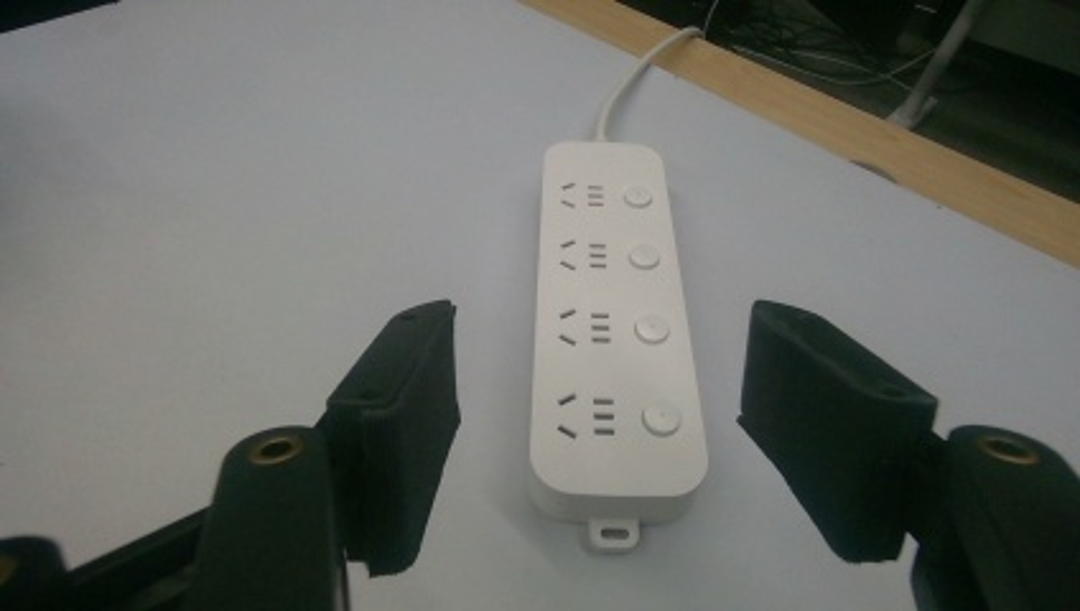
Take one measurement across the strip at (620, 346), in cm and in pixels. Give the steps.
True size ≈ 6.6 cm
Edge pixels: (536, 346), (691, 346)
Size in pixels = 691 - 536 = 155 px
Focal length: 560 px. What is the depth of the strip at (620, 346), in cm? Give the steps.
Distance = focal length * true size / size in pixels = 560 * 6.6 / 155 = 23.8 cm
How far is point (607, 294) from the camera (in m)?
0.251
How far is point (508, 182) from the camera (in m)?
0.341
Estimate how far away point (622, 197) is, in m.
0.290
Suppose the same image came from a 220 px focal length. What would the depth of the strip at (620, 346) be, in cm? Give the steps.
Distance = focal length * true size / size in pixels = 220 * 6.6 / 155 = 9.4 cm
